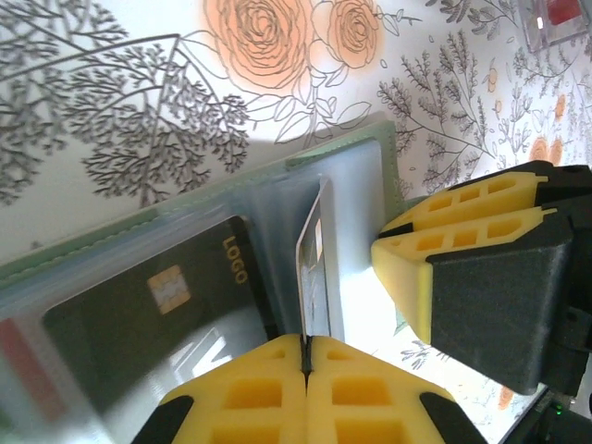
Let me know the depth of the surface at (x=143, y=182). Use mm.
I'd say 96 millimeters.
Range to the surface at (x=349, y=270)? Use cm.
14.8 centimeters, roughly.
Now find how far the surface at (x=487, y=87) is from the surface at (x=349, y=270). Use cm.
Around 14.7 centimeters.
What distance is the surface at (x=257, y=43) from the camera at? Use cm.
Around 11.1 centimeters.
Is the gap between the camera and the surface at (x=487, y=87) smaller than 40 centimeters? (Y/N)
Y.
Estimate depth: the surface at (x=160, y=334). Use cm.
I'd say 9.2 centimeters.
